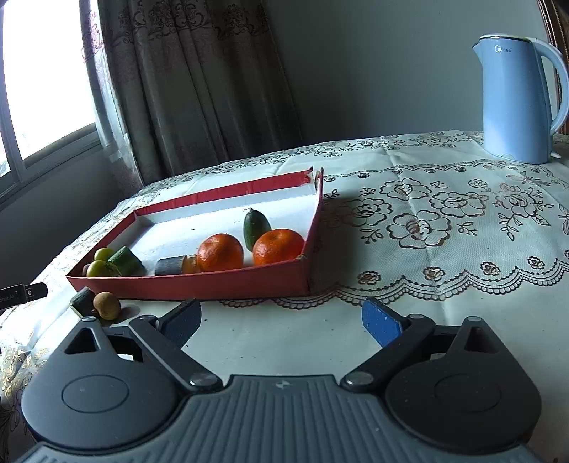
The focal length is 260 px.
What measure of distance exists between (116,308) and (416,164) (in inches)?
17.75

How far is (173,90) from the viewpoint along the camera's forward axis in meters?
0.764

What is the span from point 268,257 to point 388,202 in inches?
6.56

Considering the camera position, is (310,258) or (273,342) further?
(310,258)

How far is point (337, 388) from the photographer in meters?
0.053

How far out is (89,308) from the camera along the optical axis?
21.5 cm

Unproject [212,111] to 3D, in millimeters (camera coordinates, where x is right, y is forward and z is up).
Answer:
(-260, 897, 470)

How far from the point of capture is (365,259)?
0.710 feet

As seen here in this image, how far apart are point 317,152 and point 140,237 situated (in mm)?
379

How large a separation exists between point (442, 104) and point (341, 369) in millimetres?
1102

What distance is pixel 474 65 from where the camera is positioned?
0.644 metres

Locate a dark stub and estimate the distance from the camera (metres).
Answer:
(83, 301), 0.213 metres

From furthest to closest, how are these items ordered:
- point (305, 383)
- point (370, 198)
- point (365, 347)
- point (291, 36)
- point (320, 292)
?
point (291, 36) → point (370, 198) → point (320, 292) → point (365, 347) → point (305, 383)

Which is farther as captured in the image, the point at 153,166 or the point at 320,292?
the point at 153,166

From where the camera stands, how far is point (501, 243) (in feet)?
0.588

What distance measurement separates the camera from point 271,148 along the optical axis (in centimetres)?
122.1

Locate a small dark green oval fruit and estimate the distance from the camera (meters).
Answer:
(255,224), 0.256 meters

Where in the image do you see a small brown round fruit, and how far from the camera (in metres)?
[107, 305], 0.214 metres

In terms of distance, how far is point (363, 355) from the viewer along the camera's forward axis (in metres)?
0.142

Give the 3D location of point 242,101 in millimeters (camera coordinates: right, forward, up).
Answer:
(-170, 1041, 588)

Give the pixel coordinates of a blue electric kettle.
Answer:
[516,100]

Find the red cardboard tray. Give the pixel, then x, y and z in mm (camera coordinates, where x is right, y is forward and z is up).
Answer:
(221,283), at (-47, 201, -36)
